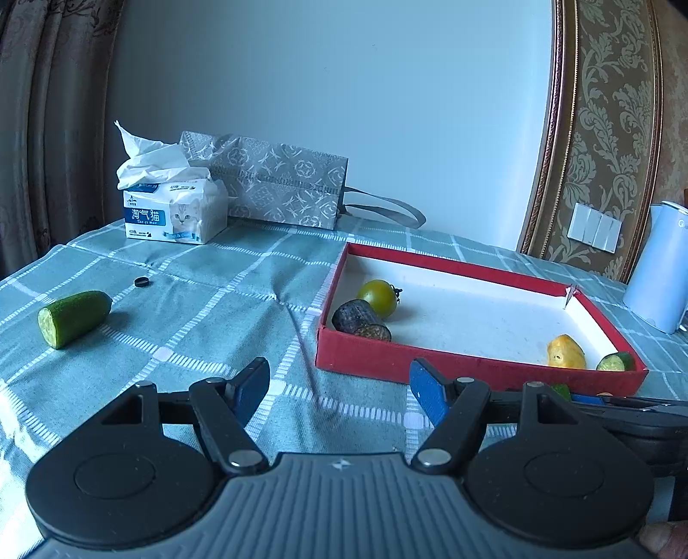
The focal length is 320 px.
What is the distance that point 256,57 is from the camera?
65.0cm

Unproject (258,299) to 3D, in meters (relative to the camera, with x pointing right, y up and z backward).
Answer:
(-0.076, -0.012, -0.289)

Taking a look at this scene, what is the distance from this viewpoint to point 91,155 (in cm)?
71.6

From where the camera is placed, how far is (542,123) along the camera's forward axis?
0.555 m

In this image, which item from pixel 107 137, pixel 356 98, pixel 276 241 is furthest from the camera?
pixel 107 137

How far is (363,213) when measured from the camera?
2.024 ft

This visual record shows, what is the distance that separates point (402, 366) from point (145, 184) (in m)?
0.393

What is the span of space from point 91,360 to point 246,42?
829mm

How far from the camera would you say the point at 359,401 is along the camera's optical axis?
0.199 metres

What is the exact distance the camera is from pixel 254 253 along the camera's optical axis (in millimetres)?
396

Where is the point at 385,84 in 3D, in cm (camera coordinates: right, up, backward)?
(10.5, 47.6, -64.3)

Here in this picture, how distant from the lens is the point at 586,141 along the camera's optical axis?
540 mm

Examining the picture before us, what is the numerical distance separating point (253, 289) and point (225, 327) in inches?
2.58

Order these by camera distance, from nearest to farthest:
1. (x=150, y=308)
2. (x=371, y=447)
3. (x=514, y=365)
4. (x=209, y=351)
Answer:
(x=371, y=447), (x=514, y=365), (x=209, y=351), (x=150, y=308)

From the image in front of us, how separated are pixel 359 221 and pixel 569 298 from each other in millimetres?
390

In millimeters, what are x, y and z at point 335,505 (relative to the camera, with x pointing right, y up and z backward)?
(-1, -39, -47)

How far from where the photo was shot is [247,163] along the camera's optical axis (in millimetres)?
472

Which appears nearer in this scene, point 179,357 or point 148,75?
point 179,357

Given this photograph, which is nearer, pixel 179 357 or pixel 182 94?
pixel 179 357

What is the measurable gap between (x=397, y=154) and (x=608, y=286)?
0.578m

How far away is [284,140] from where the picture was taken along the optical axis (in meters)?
0.732

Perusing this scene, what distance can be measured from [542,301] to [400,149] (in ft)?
1.627
